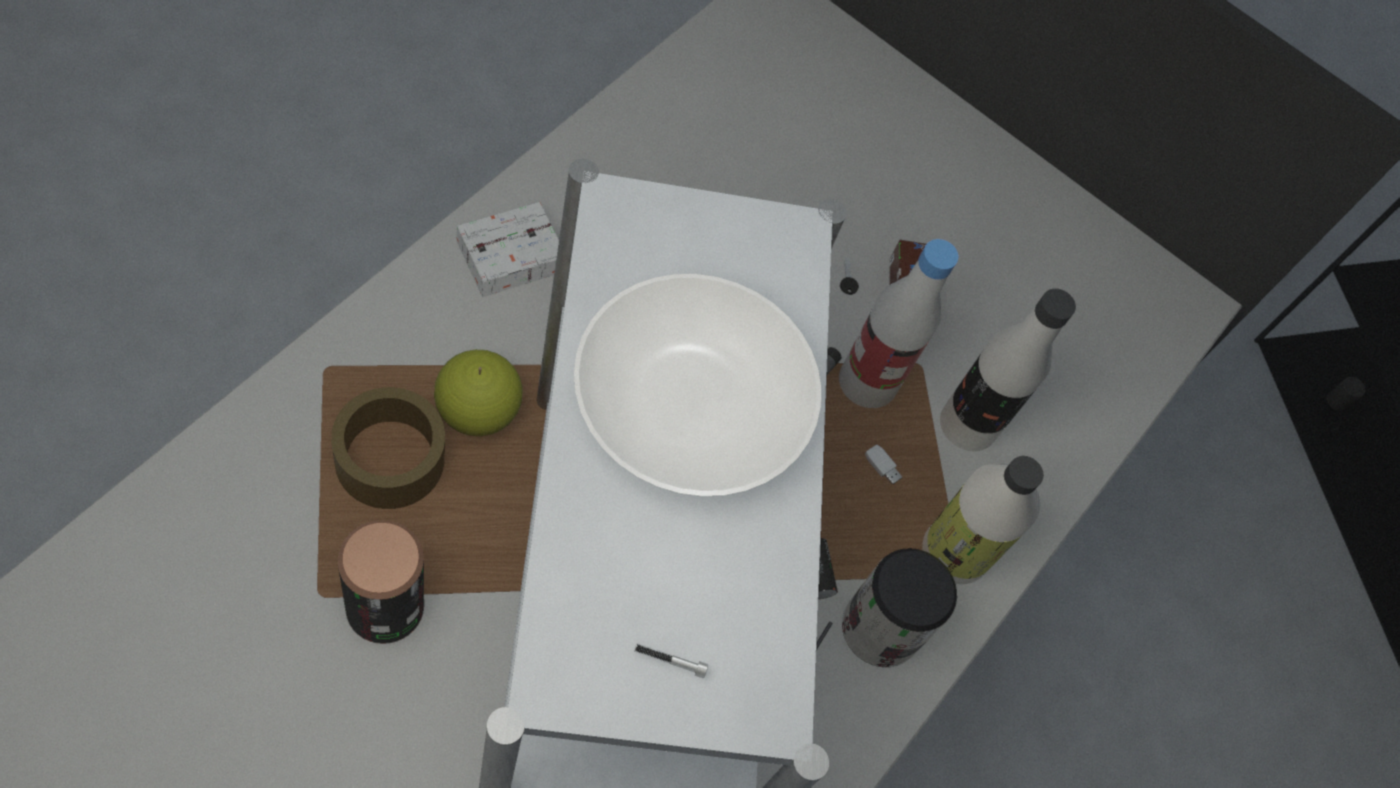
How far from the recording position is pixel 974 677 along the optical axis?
6.582 ft

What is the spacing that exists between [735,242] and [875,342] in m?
0.323

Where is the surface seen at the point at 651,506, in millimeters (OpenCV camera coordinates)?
(-31, 72, 916)

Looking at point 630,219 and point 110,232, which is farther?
point 110,232

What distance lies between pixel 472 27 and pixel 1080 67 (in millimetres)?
1238

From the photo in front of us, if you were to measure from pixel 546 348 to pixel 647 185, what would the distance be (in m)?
0.259

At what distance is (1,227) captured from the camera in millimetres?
2079

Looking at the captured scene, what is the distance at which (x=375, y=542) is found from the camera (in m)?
1.125

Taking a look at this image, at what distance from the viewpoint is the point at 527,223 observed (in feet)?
4.585

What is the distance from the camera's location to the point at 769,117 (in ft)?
5.073

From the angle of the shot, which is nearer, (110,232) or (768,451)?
(768,451)

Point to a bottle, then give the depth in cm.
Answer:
(1005, 375), 127.2 cm

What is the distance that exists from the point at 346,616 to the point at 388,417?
0.191 meters

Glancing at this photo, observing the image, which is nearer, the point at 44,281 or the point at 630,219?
the point at 630,219

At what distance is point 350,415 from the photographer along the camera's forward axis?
125.2cm

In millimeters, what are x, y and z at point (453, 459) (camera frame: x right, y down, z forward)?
(-224, 60, 1301)

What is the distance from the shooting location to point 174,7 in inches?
90.98

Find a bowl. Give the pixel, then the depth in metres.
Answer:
[697, 384], 0.958 metres

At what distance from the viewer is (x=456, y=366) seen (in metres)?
1.269
